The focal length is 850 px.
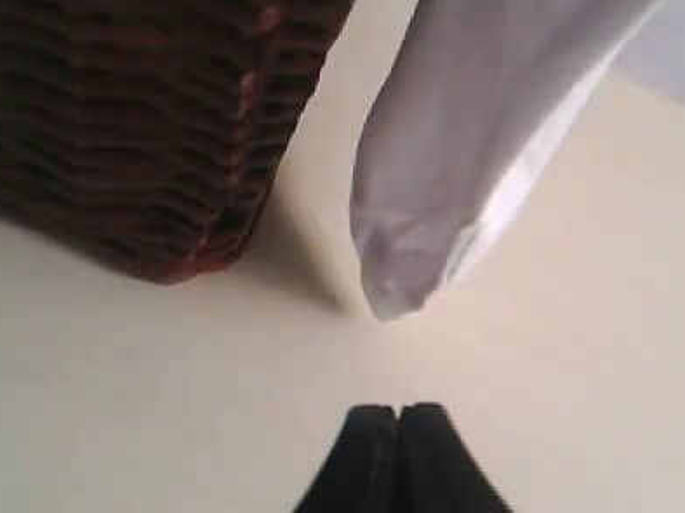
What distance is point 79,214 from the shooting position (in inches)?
11.51

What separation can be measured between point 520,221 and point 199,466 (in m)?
0.165

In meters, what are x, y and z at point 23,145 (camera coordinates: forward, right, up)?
(0.259, -0.094, 0.033)

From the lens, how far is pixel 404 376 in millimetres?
321

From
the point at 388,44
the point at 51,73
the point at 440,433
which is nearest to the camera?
the point at 440,433

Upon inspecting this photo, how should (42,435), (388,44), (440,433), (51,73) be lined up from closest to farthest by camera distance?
(440,433), (51,73), (42,435), (388,44)

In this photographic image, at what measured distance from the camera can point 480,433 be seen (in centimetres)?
31.8

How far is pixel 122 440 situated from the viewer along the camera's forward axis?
0.951 ft

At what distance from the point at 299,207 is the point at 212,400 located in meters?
0.084

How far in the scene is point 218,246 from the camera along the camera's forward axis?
297mm

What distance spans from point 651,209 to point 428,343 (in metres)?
0.129

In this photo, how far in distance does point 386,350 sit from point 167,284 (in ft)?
0.276

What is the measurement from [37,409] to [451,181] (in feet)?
0.514

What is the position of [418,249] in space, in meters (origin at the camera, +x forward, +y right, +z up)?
(0.257, 0.023, 0.002)

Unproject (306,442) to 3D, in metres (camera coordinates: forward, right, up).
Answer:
(0.303, -0.012, -0.065)

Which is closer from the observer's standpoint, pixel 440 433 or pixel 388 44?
pixel 440 433

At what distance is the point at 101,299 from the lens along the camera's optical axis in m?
0.308

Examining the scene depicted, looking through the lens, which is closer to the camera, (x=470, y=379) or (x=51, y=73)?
(x=51, y=73)

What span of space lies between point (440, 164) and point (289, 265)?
111 millimetres

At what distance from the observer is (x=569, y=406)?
13.00 inches

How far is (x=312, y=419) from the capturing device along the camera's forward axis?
30.7 centimetres

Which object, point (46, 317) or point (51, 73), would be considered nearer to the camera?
point (51, 73)

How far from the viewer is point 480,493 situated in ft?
0.305
